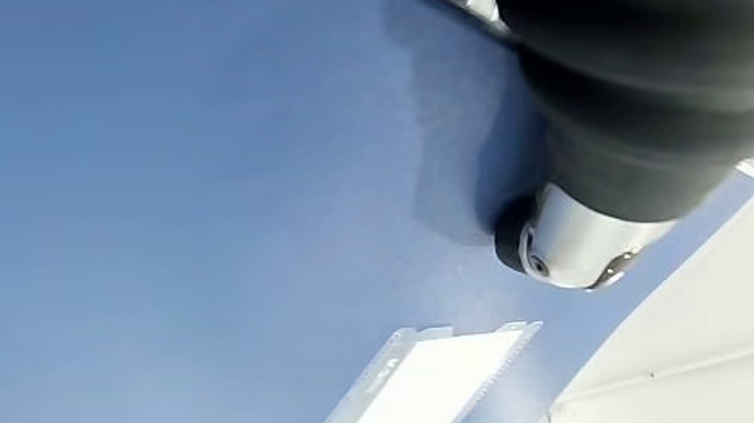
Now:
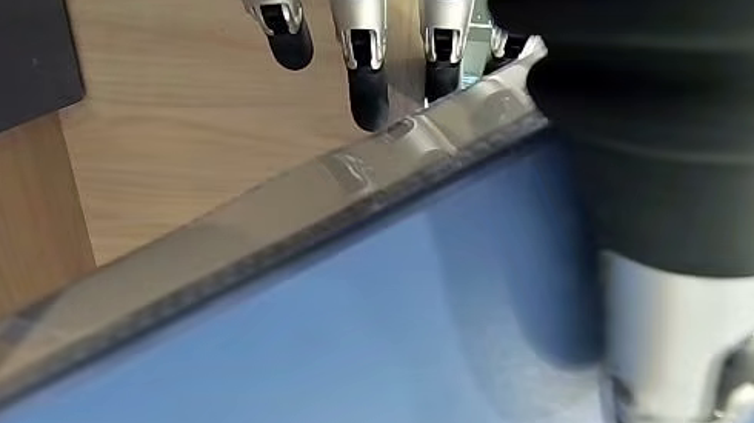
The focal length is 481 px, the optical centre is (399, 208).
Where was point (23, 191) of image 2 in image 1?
out of view
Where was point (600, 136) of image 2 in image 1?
on the gripper
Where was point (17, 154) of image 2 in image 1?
out of view
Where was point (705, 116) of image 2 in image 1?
on the gripper
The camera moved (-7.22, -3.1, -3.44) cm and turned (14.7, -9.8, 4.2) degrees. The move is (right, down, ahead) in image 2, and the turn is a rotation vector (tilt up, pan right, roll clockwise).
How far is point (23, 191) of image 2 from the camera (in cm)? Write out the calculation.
Match in image 1: out of view, so can't triangulate
Estimated depth: about 48.7 cm
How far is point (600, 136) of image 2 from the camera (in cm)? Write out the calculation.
Match in image 1: it moves with the camera, so can't triangulate
Estimated depth: about 6.5 cm
